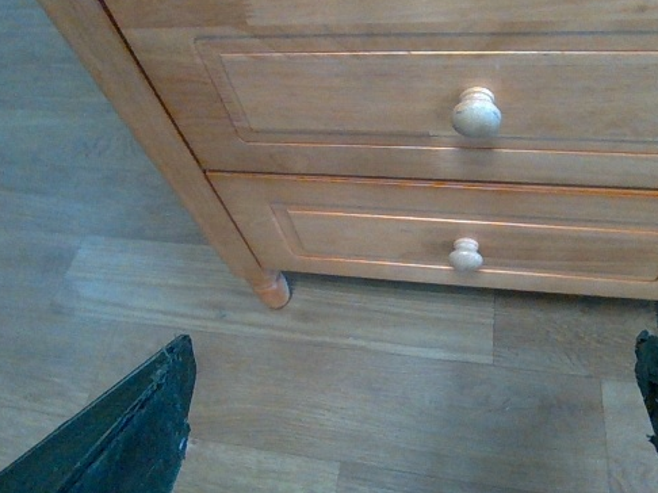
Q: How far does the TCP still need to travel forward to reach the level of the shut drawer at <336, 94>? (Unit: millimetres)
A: Still 217 mm.
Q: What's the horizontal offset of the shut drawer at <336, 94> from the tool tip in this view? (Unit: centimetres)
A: For the shut drawer at <336, 94>: 2.3 cm left.
